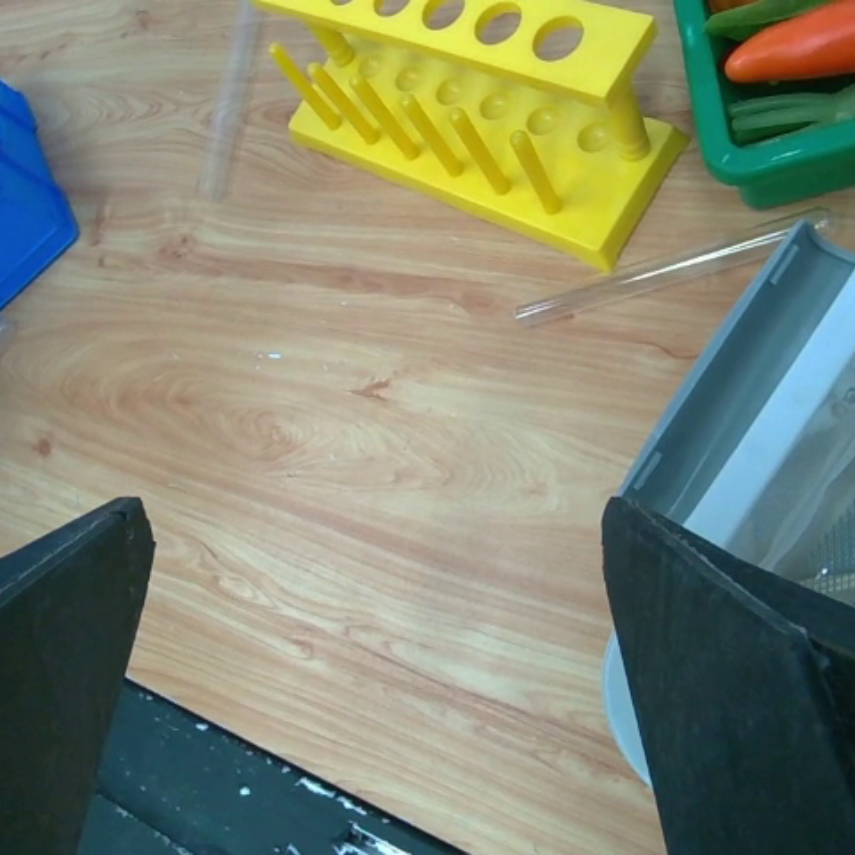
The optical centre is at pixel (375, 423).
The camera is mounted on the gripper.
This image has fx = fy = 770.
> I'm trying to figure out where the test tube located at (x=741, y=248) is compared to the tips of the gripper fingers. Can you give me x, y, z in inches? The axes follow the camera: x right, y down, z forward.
[6.9, -3.9, 8.0]
